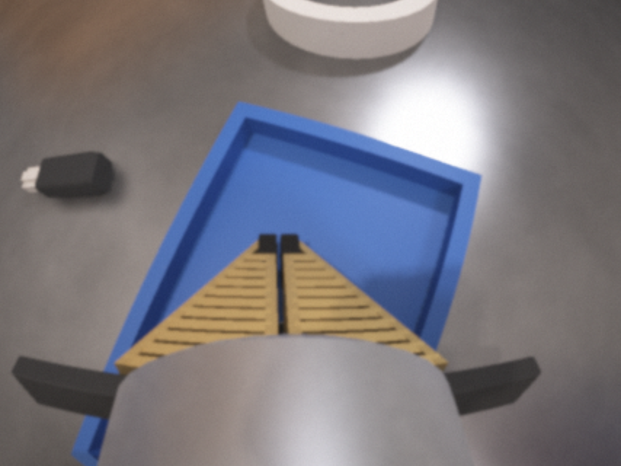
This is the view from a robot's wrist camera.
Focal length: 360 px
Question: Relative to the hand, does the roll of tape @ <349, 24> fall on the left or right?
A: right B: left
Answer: A

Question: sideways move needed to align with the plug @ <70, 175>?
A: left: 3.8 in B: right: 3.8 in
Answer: A

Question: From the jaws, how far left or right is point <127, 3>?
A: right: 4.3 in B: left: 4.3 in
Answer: B

